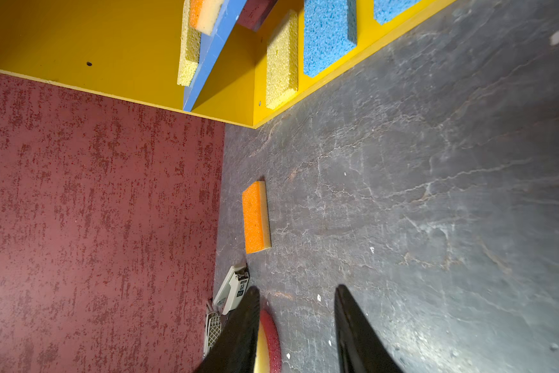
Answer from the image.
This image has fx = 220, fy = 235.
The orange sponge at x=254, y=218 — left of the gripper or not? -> Yes
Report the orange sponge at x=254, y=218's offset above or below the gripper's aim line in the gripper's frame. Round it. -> 15 centimeters down
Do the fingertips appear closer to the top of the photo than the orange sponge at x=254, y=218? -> No
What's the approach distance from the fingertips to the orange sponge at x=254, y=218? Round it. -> 26 centimeters
